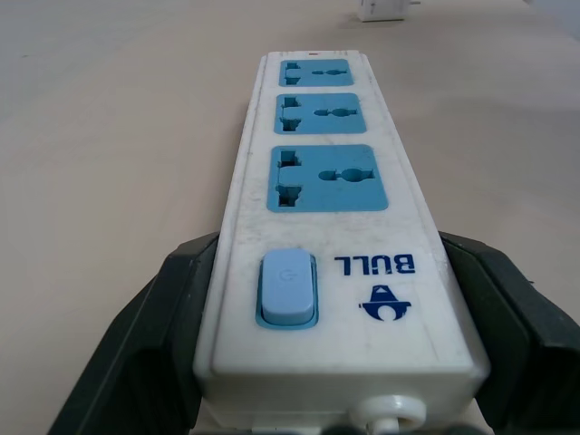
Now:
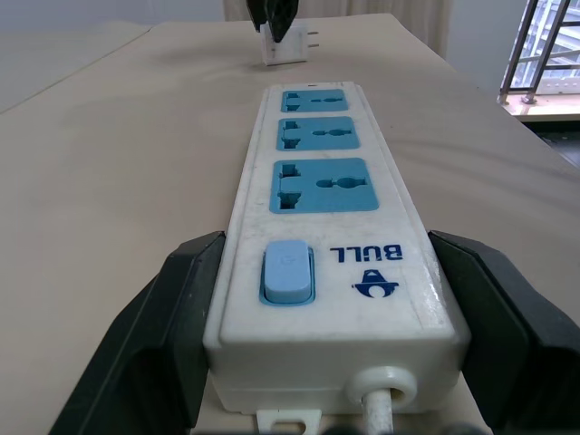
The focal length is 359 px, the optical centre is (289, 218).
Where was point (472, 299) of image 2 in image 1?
on the gripper
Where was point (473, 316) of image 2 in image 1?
on the gripper
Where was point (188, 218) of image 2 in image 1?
hidden
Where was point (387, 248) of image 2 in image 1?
moved
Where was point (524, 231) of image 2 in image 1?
out of view
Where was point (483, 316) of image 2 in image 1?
on the gripper
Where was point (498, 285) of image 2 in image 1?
on the gripper
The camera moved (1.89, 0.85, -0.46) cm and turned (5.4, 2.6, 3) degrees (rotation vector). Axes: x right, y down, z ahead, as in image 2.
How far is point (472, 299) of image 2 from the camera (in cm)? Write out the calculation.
Match in image 1: it moves with the camera, so can't triangulate
Depth ≈ 7.3 cm
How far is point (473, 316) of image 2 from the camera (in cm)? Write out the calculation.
Match in image 1: it moves with the camera, so can't triangulate
Depth ≈ 7.2 cm
